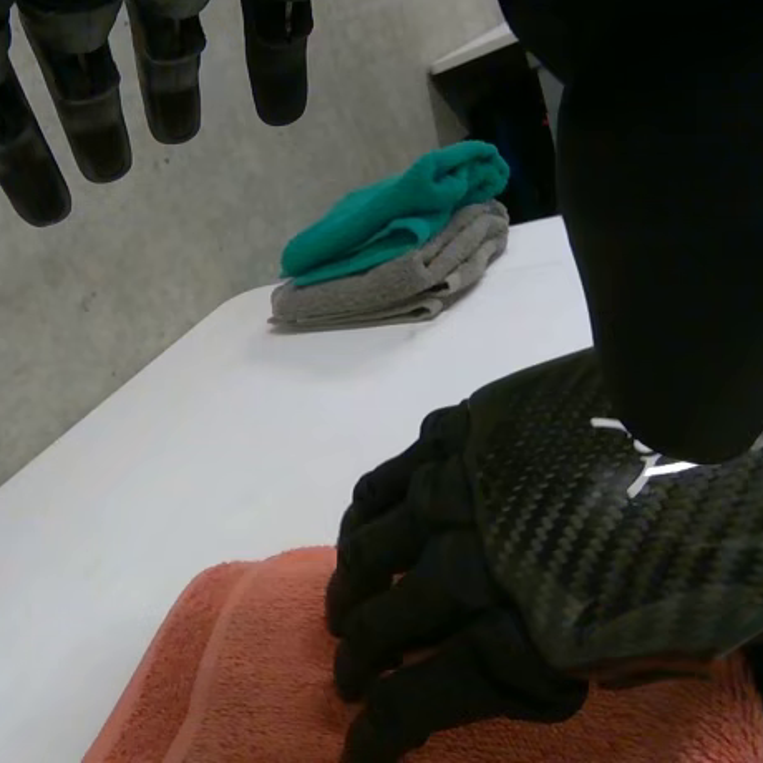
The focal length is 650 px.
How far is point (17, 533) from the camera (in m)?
0.539
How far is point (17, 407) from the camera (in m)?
0.684
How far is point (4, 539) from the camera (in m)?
0.540
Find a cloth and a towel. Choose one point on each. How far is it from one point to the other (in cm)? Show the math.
Cloth: at (450, 264), depth: about 56.9 cm
Towel: at (390, 216), depth: about 56.8 cm
Offset across the image: about 6.7 cm
Depth offset = 56.9 - 56.8 = 0.1 cm
Total distance = sqrt(offset across the image^2 + depth offset^2) = sqrt(6.7^2 + 0.1^2) = 6.7 cm
